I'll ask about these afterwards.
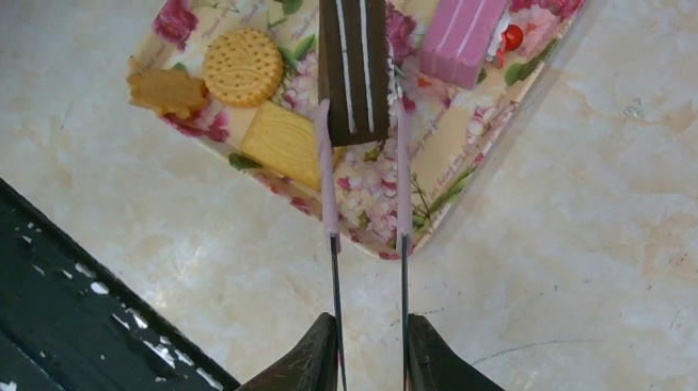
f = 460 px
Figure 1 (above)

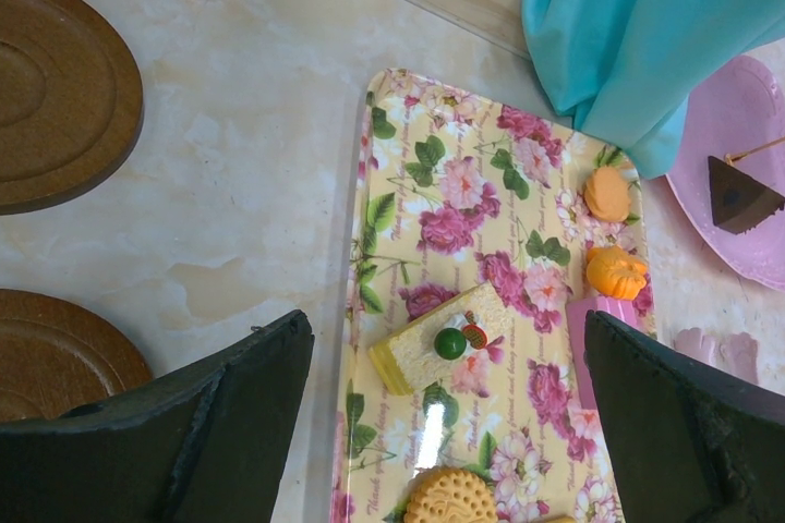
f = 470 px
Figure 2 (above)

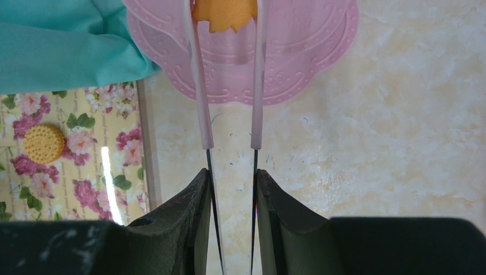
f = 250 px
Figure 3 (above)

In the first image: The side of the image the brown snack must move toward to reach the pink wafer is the right.
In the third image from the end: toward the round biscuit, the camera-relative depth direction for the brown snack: farther
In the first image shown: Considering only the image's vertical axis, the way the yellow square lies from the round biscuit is down.
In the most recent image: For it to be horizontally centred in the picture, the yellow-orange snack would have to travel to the right.
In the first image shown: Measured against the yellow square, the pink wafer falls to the right in the image.
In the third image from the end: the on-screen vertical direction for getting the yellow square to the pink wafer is up
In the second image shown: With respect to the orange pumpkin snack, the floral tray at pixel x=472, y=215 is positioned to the left in the frame.
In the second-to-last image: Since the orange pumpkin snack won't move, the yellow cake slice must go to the right in the image to meet it.
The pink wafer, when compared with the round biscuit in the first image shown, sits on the right.
